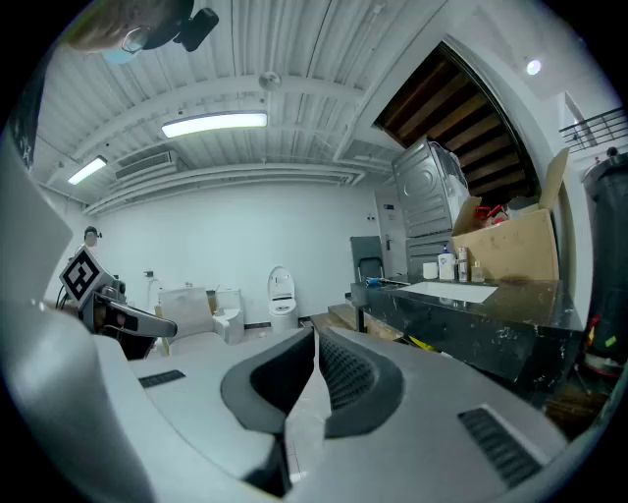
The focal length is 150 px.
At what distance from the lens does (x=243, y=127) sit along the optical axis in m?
1.380

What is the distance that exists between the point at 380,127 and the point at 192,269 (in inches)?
148.20

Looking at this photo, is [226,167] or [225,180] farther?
[225,180]

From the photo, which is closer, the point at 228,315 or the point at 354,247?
the point at 228,315

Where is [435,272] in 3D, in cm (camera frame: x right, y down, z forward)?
(74.8, 13.0, 78.3)

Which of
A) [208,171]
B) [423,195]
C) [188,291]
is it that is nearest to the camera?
[188,291]

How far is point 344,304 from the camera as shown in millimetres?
2695

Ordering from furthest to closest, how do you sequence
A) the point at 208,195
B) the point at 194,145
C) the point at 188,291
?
the point at 208,195 → the point at 194,145 → the point at 188,291

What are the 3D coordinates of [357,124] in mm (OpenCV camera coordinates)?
(547, -1675, 1560)

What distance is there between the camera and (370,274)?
8.935ft

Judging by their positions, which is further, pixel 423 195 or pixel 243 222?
pixel 243 222

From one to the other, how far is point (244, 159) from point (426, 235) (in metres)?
2.955

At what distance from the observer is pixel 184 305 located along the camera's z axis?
3.170 ft

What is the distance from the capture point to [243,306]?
232.5 centimetres

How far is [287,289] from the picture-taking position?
242.1cm

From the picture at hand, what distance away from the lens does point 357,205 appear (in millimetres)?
3024

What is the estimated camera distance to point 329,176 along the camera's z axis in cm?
279.8

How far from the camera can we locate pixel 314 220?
2765 mm

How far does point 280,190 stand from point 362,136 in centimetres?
170.8

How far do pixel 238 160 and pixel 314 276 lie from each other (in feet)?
8.307

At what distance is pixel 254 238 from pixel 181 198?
1.787 m

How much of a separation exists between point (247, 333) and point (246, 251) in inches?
55.71

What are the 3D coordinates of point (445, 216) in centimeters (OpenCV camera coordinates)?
(103.6, -28.1, 94.6)
